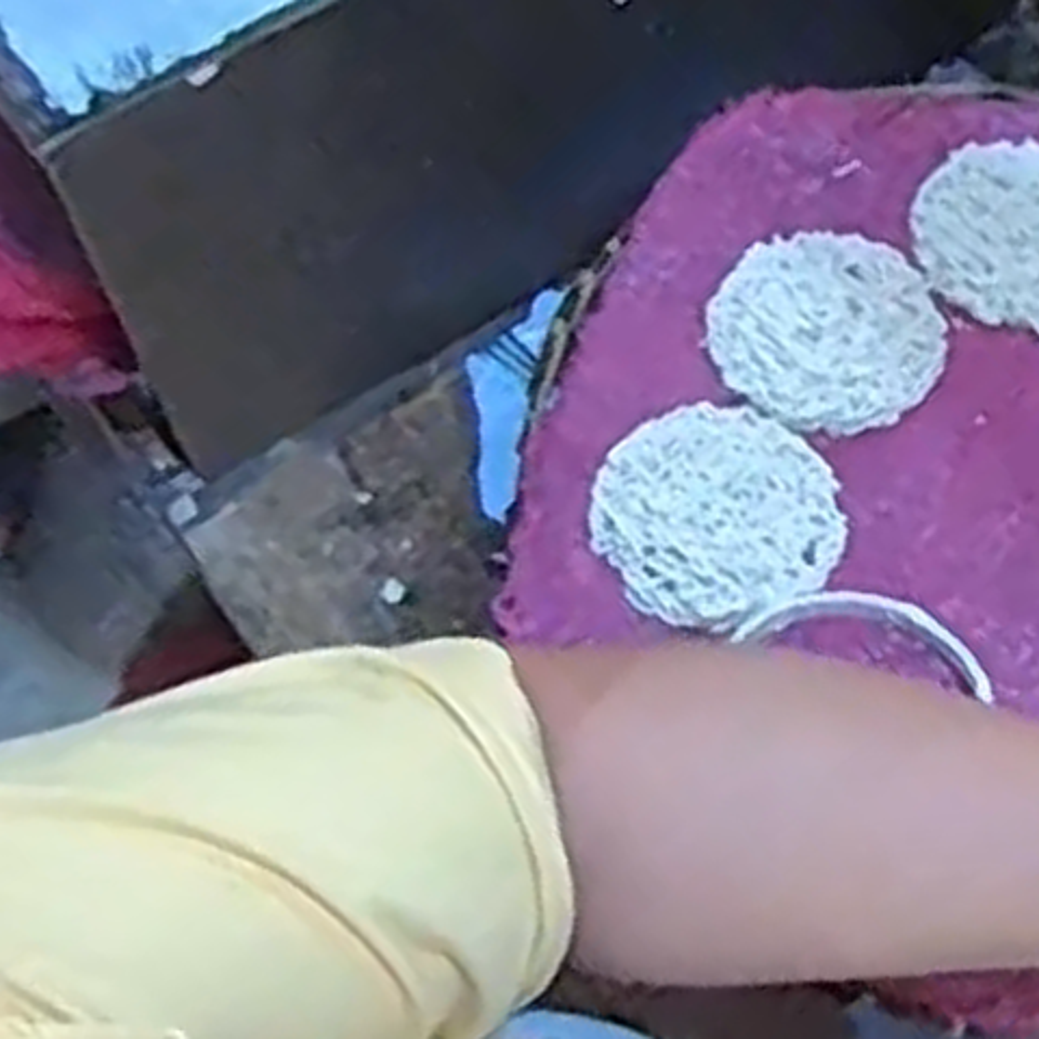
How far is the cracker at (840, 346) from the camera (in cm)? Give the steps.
Edge pixels: (705, 329), (947, 329)
Physical size: about 8.3 cm
Size in pixels = 947 - 705 = 242 px
Focal length: about 1650 px
Depth = focal length * physical size / size in pixels = 1650 * 8.3 / 242 = 56.6 cm
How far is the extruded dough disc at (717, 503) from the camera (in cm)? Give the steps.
Edge pixels: (587, 517), (847, 517)
Physical size: about 8.4 cm
Size in pixels = 847 - 587 = 260 px
Depth = focal length * physical size / size in pixels = 1650 * 8.4 / 260 = 53.3 cm
